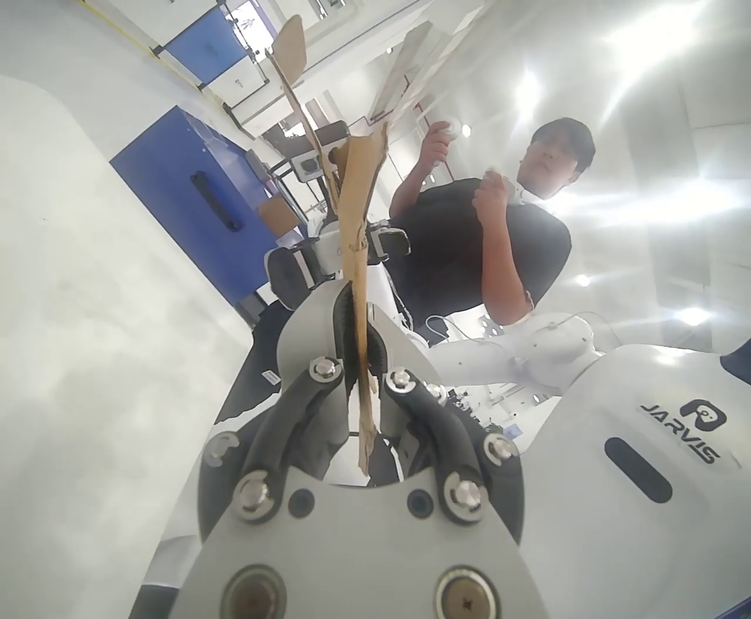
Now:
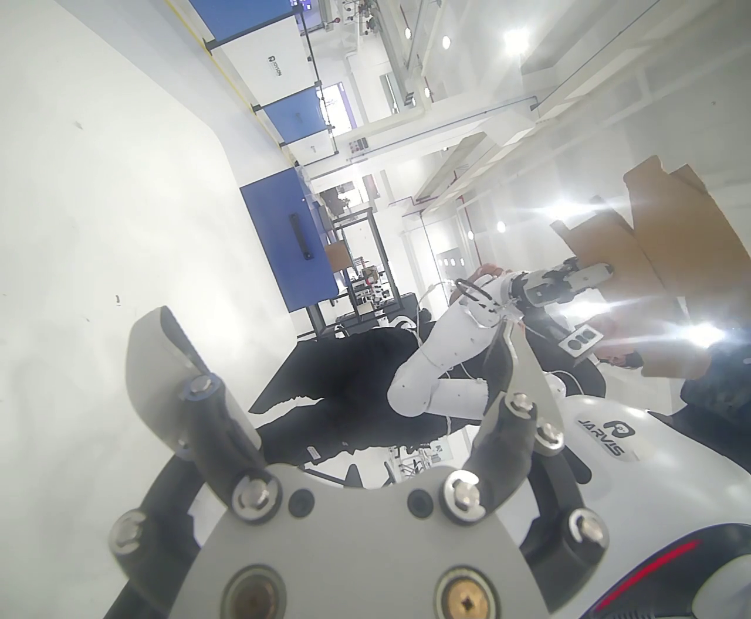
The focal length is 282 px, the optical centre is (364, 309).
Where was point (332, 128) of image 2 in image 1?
[254, 53]
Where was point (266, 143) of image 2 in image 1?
[180, 90]
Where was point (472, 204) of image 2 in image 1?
[431, 110]
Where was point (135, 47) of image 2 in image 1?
out of view
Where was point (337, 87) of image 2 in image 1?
[250, 3]
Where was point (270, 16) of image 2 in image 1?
out of view
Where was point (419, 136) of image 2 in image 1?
[356, 41]
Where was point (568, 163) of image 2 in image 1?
[528, 41]
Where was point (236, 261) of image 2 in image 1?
[115, 270]
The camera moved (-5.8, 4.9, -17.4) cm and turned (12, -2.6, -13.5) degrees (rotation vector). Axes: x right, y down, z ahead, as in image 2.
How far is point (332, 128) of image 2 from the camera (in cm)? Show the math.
In image 1: (254, 53)
Lens distortion: too large to triangulate
Depth ≈ 524.7 cm
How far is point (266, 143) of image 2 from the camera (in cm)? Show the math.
In image 1: (180, 90)
Lens distortion: too large to triangulate
Depth ≈ 433.8 cm
